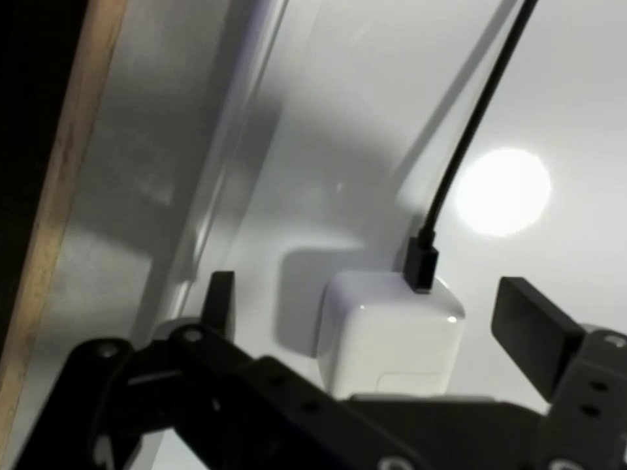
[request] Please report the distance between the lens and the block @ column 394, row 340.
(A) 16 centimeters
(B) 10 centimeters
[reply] A
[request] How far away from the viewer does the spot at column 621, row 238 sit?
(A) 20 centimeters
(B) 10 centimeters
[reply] A
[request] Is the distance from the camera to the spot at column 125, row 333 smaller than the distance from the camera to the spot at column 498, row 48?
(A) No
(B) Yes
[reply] A
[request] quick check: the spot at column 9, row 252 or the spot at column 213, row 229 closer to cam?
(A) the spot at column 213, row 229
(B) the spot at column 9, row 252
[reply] A
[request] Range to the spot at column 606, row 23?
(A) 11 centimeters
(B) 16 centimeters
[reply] B
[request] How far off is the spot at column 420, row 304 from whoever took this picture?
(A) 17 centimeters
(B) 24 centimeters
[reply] A
